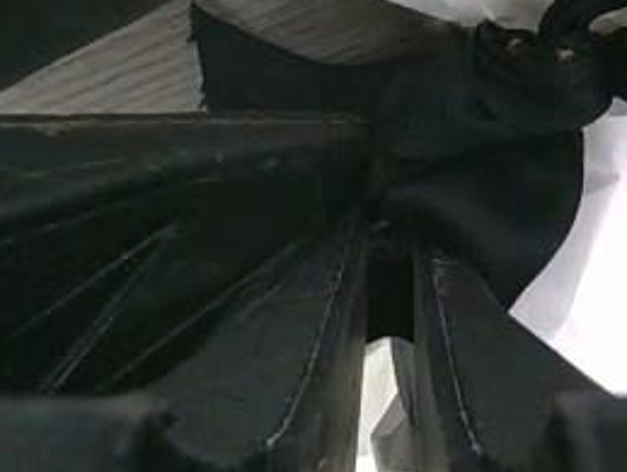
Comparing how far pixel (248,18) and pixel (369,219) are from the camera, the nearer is pixel (369,219).
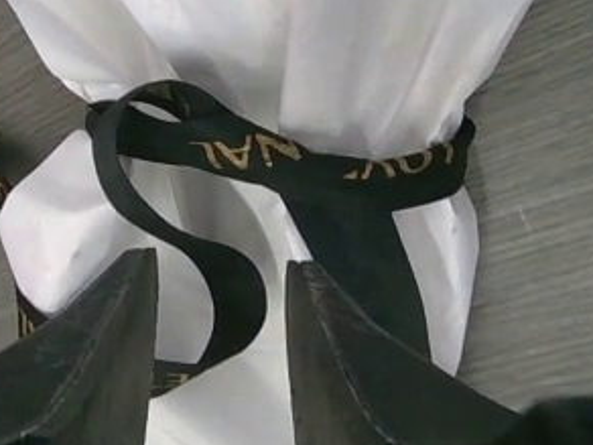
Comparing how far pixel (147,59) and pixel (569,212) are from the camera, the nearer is pixel (147,59).
